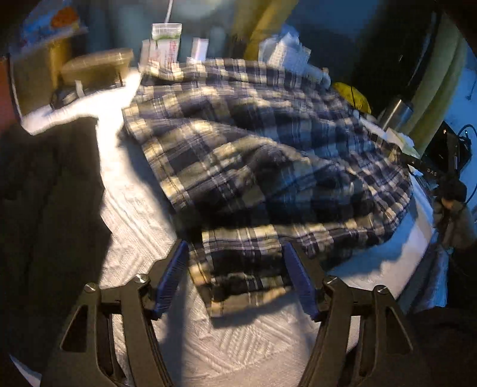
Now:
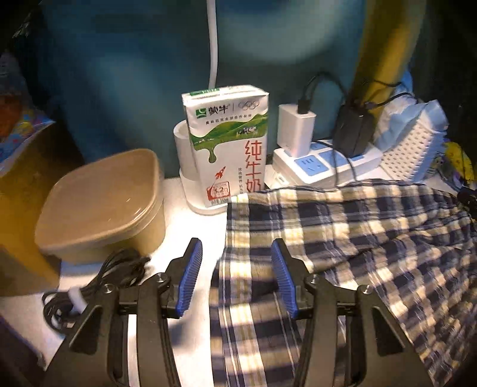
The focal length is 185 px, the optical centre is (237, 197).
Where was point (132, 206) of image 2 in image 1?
hidden
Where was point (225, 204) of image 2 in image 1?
hidden
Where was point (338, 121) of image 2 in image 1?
[224, 47]
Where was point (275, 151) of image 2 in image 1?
[187, 59]
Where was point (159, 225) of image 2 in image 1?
[127, 70]
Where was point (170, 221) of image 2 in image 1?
[129, 77]
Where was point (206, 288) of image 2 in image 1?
[139, 86]
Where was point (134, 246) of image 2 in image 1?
[116, 70]
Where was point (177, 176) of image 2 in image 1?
[136, 68]
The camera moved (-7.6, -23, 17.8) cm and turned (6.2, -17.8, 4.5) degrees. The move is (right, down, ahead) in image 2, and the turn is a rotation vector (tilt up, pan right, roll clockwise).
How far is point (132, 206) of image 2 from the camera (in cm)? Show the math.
In image 1: hidden, so can't triangulate
Estimated depth ≈ 18.2 cm
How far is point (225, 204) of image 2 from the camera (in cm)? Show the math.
In image 1: hidden, so can't triangulate
Estimated depth ≈ 18.1 cm
